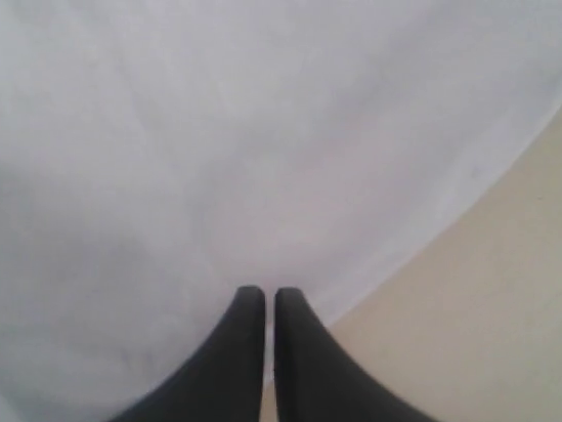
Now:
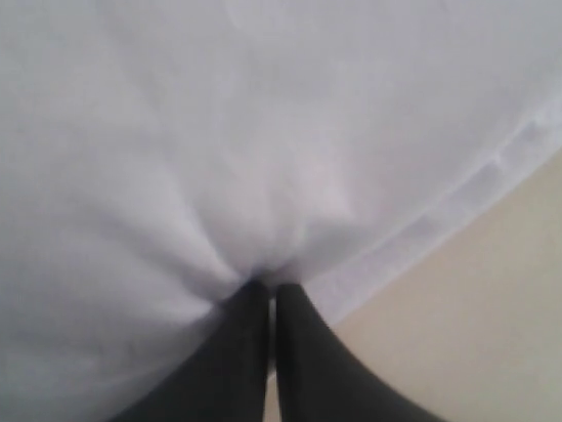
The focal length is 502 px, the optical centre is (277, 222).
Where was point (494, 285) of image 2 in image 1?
[442, 305]
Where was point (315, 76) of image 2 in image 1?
[277, 151]
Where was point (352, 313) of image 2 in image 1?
hidden
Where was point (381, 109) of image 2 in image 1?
[331, 171]
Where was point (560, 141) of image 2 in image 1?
[483, 185]
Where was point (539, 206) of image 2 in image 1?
[472, 238]
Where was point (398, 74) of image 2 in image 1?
[342, 144]
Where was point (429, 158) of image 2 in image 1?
[374, 206]
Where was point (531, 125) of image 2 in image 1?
[457, 174]
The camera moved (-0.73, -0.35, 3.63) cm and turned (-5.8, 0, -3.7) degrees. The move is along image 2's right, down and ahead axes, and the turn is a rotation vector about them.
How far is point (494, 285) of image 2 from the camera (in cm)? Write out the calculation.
Match in image 1: (442, 305)
Lens distortion: small
With the camera's turn undone = (442, 305) rotated by (5.8, 0, 3.7) degrees = (436, 264)
Disparity in x = 436 − 494 = -58 px
Pixels from centre = 436 − 277 = 159 px
Depth = (focal length × move right − pixels from centre × move ahead) ÷ disparity = (502 × (-0.73) − 159 × 3.63) ÷ (-58) = (-366.46 − 577.17) ÷ (-58) = -943.63 ÷ (-58) = 16.3 cm
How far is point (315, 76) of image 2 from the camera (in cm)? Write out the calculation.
Match in image 1: (277, 151)
Lens distortion: small
With the camera's turn undone = (277, 151) rotated by (5.8, 0, 3.7) degrees = (283, 98)
Disparity in x = 283 − 315 = -32 px
Pixels from centre = 283 − 277 = 6 px
Depth = (focal length × move right − pixels from centre × move ahead) ÷ disparity = (502 × (-0.73) − 6 × 3.63) ÷ (-32) = (-366.46 − 21.78) ÷ (-32) = -388.24 ÷ (-32) = 12.1 cm
